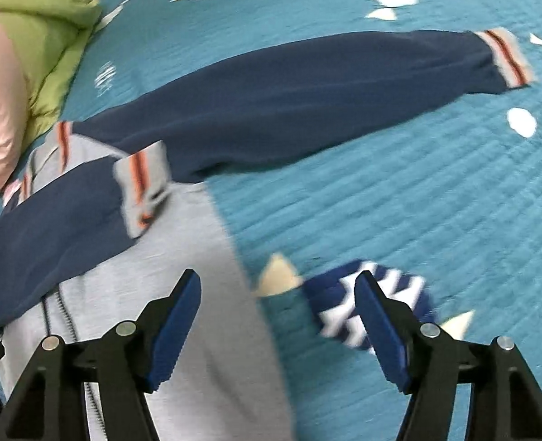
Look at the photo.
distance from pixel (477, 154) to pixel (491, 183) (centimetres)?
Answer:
Approximately 3.0 centimetres
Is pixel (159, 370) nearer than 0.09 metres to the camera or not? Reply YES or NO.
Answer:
YES
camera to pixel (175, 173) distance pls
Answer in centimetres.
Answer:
Approximately 24.3 centimetres
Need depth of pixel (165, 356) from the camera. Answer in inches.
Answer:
Approximately 2.9 inches
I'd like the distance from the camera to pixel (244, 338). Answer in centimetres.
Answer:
Approximately 19.1 centimetres
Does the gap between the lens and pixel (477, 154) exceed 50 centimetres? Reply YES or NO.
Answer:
NO
